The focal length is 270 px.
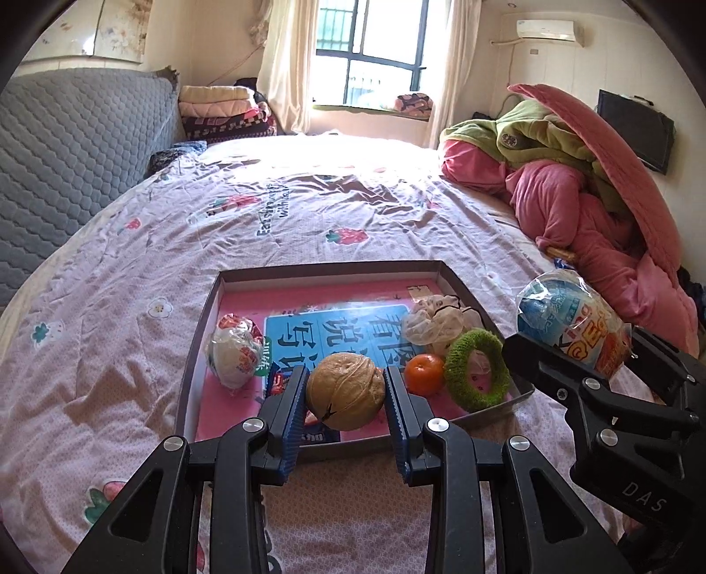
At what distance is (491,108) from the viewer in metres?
2.370

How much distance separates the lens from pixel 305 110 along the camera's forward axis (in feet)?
6.782

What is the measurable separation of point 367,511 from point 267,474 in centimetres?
13.9

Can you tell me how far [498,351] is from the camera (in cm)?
22.4

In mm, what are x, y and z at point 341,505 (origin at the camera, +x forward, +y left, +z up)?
(156, 5, -144)

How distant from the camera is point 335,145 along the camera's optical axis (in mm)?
1084

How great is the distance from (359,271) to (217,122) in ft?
5.659

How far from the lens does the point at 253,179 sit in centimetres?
65.2

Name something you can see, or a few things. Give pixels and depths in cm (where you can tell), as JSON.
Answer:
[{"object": "mandarin", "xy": [425, 373], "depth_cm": 21.9}, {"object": "blue panel", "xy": [336, 331], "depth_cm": 29.0}, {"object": "shallow cardboard tray", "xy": [197, 336], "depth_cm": 23.5}, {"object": "green fuzzy ring", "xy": [479, 375]}, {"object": "crumpled white plastic bag", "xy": [435, 320], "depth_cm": 24.6}, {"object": "bedspread", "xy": [133, 274], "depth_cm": 32.1}]

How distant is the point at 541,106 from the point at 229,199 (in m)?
1.033

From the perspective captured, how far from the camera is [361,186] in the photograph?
0.643 metres

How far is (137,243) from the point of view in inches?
15.28

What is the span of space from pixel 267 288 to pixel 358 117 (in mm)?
2751

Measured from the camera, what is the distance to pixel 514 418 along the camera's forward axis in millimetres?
212

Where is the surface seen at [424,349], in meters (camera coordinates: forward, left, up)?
(0.258, -0.075, -0.045)

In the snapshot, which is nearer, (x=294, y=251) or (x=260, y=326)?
(x=260, y=326)

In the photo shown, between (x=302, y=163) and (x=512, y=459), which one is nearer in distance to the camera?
(x=512, y=459)

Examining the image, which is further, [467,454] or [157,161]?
[157,161]
